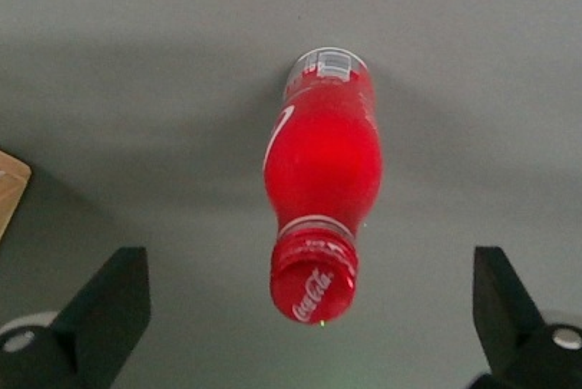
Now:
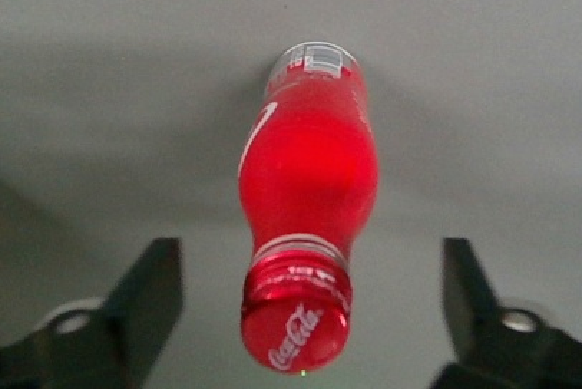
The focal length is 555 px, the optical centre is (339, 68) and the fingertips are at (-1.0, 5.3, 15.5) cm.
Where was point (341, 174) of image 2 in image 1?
[349, 165]
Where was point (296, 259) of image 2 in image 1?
[311, 235]
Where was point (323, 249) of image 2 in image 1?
[333, 226]
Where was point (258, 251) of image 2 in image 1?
[282, 230]
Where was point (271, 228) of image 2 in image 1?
[292, 211]
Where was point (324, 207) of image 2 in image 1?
[335, 193]
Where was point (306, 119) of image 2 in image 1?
[319, 120]
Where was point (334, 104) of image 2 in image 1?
[343, 105]
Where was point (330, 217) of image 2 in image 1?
[340, 201]
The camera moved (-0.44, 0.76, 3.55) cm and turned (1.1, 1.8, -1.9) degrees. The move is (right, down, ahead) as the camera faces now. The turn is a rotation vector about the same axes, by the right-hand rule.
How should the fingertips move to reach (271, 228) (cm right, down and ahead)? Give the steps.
In image 1: (292, 211)
Lens distortion: small
Without the rotation = (292, 211) rotated by (-1.1, -1.8, 1.9) degrees = (269, 221)
Parallax in y = 221 - 228 = -7 px, too small to triangulate
Estimated depth ~ 15.7 cm
Right of the camera = (x - centre x) * depth / focal length = (271 - 339) * 15.7 / 555 = -1.9 cm
Down from the camera = (y - centre y) * depth / focal length = (228 - 68) * 15.7 / 555 = 4.5 cm
Offset = (right, down, depth) - fingertips = (-1.9, 4.5, 15.7) - (-1.0, 5.3, 15.5) = (-0.9, -0.8, 0.2) cm
Between the fingers? yes
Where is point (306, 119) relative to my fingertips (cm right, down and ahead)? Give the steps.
In image 1: (319, 120)
Lens distortion: small
Without the rotation = (319, 120) rotated by (-1.1, -1.8, 1.9) degrees = (300, 130)
Parallax in y = 130 - 119 = 11 px
Pixels from centre = 130 - 68 = 62 px
Depth = (focal length * move down - pixels from centre * move ahead) / parallax = (555 * 0.76 - 62 * 3.55) / 11 = (421.8 - 220.1) / 11 = 201.7 / 11 = 18.3 cm
Right of the camera = (x - centre x) * depth / focal length = (306 - 339) * 18.3 / 555 = -1.1 cm
Down from the camera = (y - centre y) * depth / focal length = (119 - 68) * 18.3 / 555 = 1.7 cm
Offset = (right, down, depth) - fingertips = (-1.1, 1.7, 18.3) - (-1.0, 5.3, 15.5) = (-0.1, -3.6, 2.8) cm
Between the fingers? no
